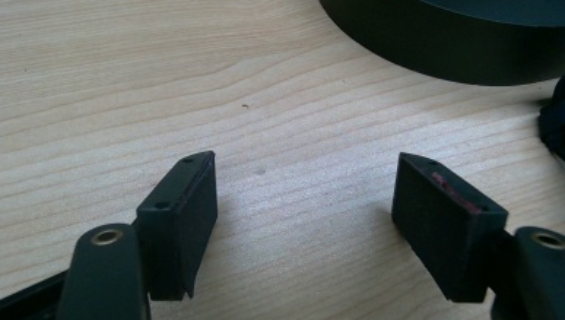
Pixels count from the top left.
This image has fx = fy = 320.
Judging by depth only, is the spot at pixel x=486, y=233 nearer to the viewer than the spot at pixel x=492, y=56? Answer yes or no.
Yes
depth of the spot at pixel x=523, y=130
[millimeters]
126
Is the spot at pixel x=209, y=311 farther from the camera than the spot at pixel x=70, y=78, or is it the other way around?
spot at pixel x=70, y=78
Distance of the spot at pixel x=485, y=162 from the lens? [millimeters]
118
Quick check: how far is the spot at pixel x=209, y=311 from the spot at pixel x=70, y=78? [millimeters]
115
